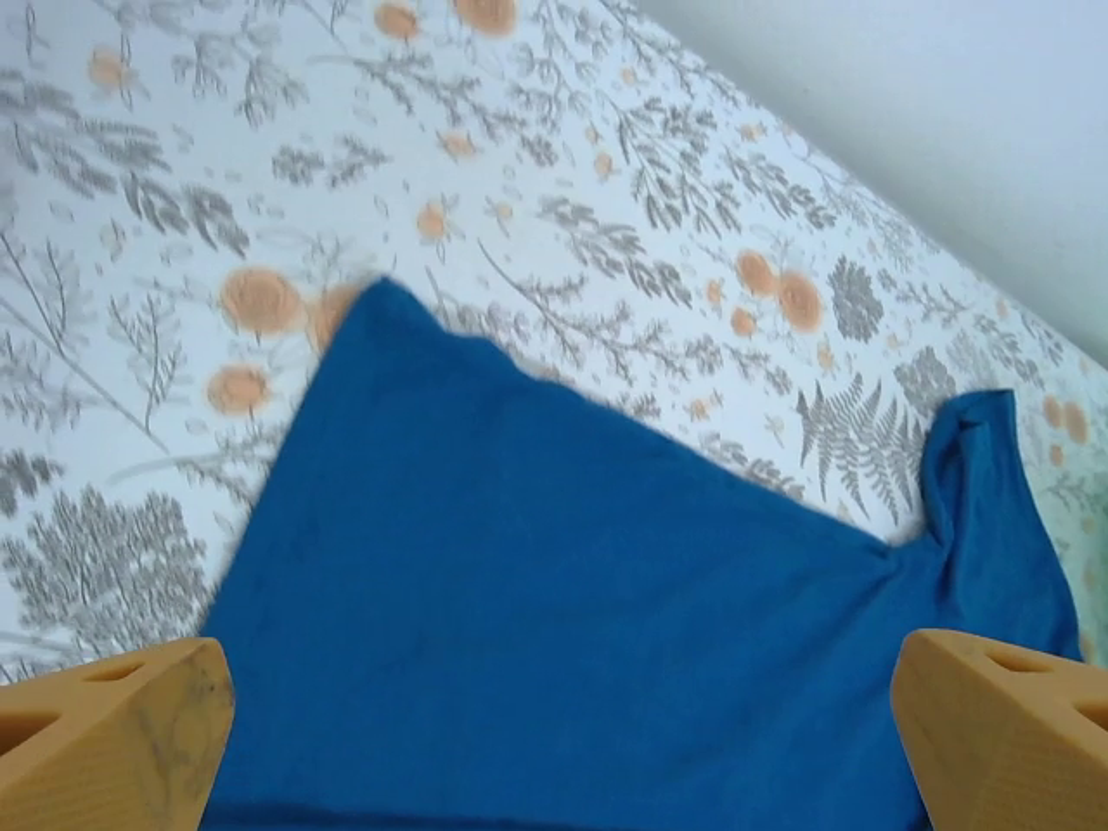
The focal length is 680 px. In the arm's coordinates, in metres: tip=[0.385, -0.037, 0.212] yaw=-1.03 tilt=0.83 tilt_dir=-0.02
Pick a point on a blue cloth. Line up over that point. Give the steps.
Blue cloth: at (497, 606)
Spot straight below the gripper: (307, 613)
Gap right in the image ≈ 0.082 m
Gap up in the image ≈ 0.000 m
Image right, in the arm's axes = (cos(yaw), sin(yaw)) = (cos(-1.03), sin(-1.03)) = (0.515, -0.857)
Image up, in the arm's axes = (-sin(yaw), cos(yaw)) = (0.857, 0.515)
Move = gap right · image right + gap up · image up = 0.082 · (0.515, -0.857) + 0.000 · (0.857, 0.515) = (0.042, -0.070) m
Goal = tip + move = (0.385, -0.037) + (0.042, -0.070) = (0.427, -0.107) m
Length of the move = √(0.042² + (-0.070)²) = 0.082 m
Lined up already (within 0.02 m)? 0.082 ≥ 0.02, so no
